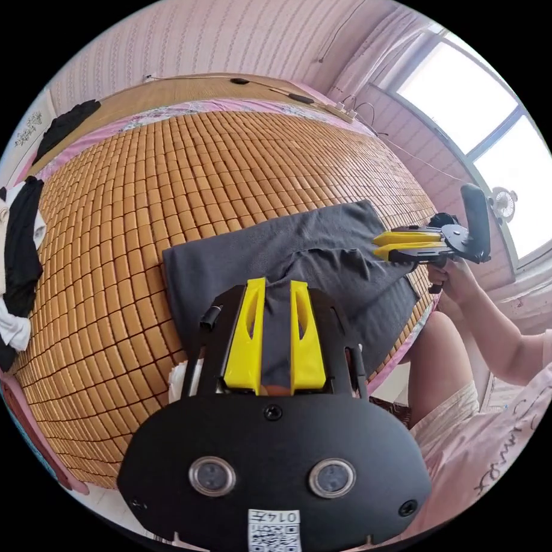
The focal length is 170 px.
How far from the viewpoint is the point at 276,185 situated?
13.41 inches

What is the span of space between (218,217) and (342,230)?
0.816 feet

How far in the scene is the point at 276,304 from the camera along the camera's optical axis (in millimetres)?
247

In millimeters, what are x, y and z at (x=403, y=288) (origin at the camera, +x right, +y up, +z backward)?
(314, -30, -347)

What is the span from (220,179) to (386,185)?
0.62 meters

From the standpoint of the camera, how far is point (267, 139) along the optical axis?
0.40m

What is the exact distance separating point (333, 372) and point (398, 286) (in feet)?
1.27

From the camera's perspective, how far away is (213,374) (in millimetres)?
60

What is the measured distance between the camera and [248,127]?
0.40 metres

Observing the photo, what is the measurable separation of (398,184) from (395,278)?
1.907 feet

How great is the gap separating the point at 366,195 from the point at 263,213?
0.35 metres

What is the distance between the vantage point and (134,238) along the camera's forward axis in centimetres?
21.4

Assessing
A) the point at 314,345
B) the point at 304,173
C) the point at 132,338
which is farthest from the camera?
the point at 304,173

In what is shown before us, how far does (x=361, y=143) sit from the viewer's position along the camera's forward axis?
2.113 feet

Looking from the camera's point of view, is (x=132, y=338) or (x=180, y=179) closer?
(x=132, y=338)

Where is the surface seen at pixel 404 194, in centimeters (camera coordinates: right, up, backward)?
(57.7, 37.0, -57.9)

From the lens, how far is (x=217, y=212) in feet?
0.91

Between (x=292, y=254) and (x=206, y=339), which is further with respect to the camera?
(x=292, y=254)

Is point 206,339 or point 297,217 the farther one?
point 297,217

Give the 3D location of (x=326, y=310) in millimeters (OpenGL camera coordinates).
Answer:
(29, -20, -92)

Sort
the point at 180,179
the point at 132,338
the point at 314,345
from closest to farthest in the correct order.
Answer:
1. the point at 314,345
2. the point at 132,338
3. the point at 180,179

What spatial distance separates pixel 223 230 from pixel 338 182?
35.9 centimetres

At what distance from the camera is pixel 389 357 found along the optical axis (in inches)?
11.06
